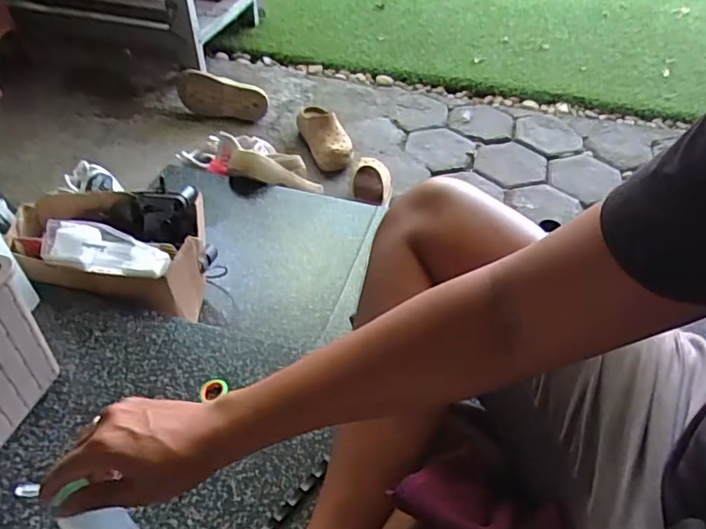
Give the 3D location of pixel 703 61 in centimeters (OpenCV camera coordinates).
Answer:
(115.0, -66.3, 178.4)

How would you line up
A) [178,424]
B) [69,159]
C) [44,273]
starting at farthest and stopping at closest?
[69,159] > [44,273] > [178,424]

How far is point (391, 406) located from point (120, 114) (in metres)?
1.511

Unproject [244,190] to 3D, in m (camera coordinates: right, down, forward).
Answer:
(-0.238, -0.160, 1.193)

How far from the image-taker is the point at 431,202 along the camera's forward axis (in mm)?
564

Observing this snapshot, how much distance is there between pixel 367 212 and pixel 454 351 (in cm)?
75.1

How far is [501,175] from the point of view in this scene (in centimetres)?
145.5

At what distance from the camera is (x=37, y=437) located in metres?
0.617

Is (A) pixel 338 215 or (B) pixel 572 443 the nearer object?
(B) pixel 572 443

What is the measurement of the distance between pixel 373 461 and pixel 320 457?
0.425 ft

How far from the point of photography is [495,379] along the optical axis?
15.55 inches

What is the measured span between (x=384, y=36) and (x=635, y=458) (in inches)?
71.70

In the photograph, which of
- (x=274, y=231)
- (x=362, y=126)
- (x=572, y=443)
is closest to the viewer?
(x=572, y=443)

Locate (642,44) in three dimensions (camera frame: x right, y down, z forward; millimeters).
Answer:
(990, -749, 1862)

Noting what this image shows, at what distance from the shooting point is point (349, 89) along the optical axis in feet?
5.747

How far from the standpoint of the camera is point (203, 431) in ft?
1.375

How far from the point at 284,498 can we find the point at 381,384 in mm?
243

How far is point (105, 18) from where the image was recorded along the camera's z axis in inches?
73.50

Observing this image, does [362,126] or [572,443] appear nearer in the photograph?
[572,443]

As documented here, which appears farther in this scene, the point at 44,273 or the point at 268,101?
the point at 268,101

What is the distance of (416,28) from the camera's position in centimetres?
201.5

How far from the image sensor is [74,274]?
2.478 feet

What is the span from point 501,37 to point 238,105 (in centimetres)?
92.7
